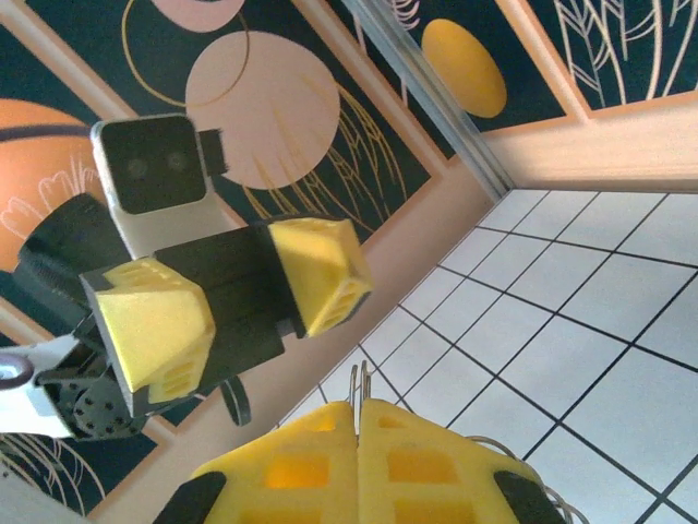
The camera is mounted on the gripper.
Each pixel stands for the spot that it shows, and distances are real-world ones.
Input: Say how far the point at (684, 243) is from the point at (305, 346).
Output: approx. 0.581 m
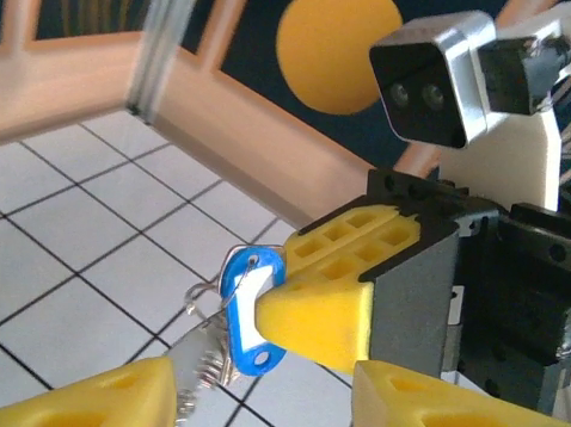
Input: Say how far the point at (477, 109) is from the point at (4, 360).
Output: approx. 0.377 m
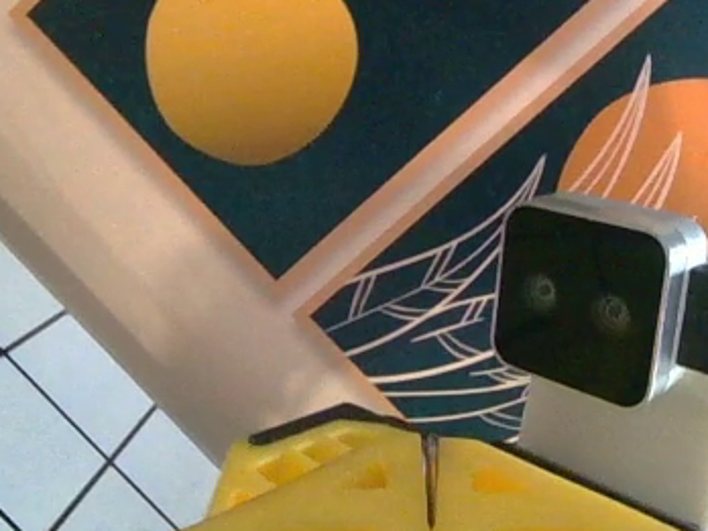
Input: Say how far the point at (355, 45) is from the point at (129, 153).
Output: approx. 0.215 m
